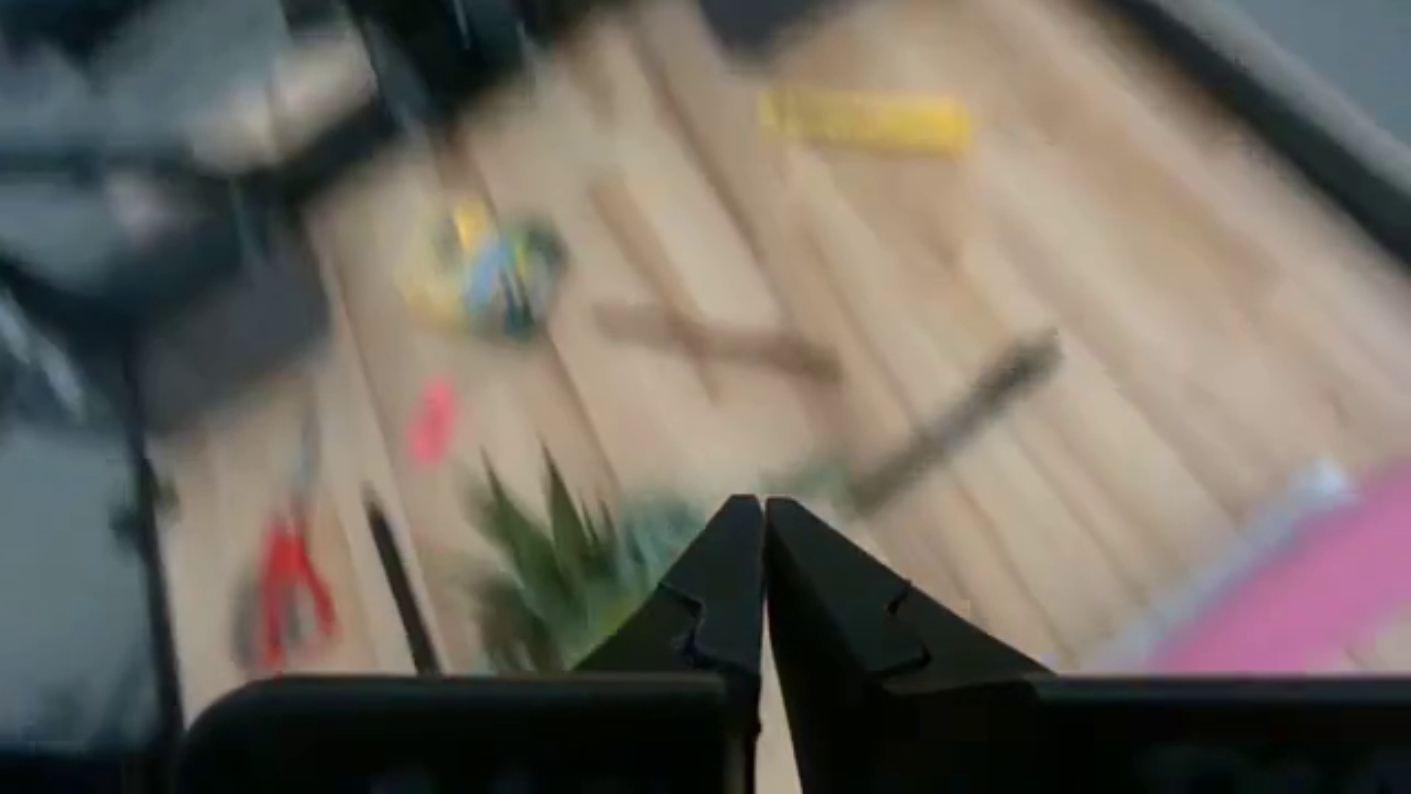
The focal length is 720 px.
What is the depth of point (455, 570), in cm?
43.9
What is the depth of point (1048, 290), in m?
0.38
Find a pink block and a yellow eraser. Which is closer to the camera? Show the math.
Pink block: pixel (1319, 598), depth ~ 30.5 cm
Yellow eraser: pixel (841, 117), depth ~ 45.2 cm
Depths: 30.5 < 45.2
Closer to the camera: pink block
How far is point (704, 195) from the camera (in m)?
0.47
